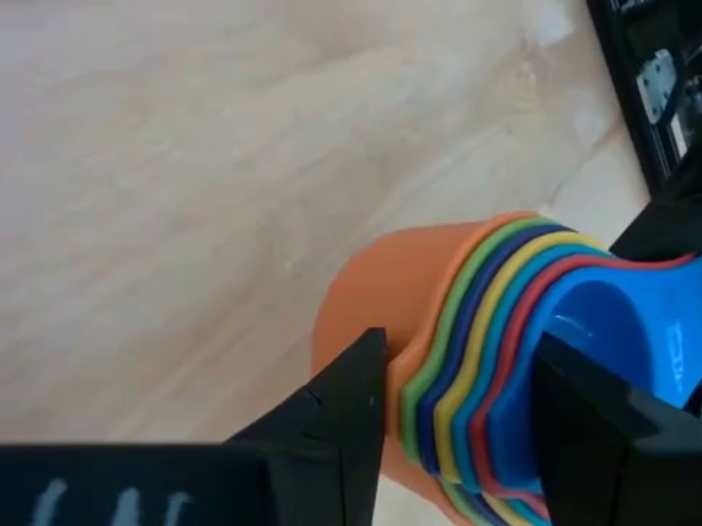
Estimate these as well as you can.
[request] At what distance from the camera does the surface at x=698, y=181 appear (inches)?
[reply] 6.4 inches, roughly.
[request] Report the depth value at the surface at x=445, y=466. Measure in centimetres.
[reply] It's about 8.6 centimetres away.
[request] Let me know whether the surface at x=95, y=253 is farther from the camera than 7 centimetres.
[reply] Yes.
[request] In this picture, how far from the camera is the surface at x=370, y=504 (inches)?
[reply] The surface at x=370, y=504 sits about 3.3 inches away.
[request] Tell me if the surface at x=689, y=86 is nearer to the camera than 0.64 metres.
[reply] Yes.
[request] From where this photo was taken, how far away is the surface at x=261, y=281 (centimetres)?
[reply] 18.6 centimetres or so.
